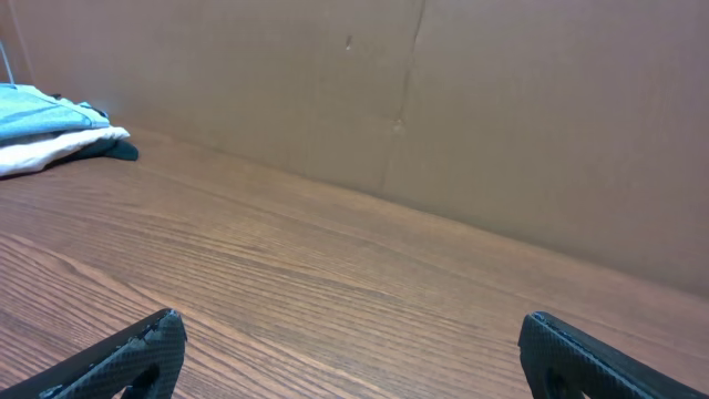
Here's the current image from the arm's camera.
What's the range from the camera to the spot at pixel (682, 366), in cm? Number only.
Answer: 39.5
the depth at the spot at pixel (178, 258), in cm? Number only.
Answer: 39.6
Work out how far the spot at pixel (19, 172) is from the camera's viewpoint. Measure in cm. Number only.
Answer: 48.1
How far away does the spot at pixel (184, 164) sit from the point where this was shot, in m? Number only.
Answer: 0.623
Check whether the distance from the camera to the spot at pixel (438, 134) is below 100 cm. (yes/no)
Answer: Yes
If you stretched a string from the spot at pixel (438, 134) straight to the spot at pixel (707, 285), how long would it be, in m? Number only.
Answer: 0.485
